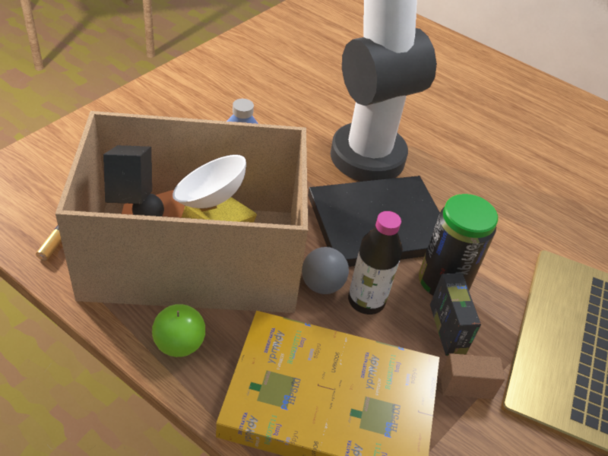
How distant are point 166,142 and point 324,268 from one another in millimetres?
291

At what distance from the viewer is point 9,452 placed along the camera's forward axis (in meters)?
1.385

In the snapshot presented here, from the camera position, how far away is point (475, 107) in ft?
4.371

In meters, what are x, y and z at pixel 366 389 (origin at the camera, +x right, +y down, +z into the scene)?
(0.077, 0.199, 0.831)

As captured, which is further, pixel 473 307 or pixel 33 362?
pixel 33 362

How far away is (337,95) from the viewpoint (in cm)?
131.2

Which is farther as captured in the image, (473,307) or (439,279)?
(439,279)

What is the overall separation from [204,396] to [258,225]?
0.739 feet

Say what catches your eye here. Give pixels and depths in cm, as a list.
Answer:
- box (472,376): 84.2 cm

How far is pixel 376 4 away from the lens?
3.190ft

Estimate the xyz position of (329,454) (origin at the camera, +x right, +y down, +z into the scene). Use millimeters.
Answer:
(29, 258, 769)

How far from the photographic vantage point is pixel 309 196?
43.18 inches

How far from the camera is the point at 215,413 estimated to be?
82.6 centimetres

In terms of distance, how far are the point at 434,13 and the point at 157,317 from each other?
103.4cm

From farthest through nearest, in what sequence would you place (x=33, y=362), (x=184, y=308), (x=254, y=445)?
1. (x=33, y=362)
2. (x=184, y=308)
3. (x=254, y=445)

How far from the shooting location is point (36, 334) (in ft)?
5.195

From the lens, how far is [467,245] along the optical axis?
0.893 metres

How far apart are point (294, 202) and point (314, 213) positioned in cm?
8.4
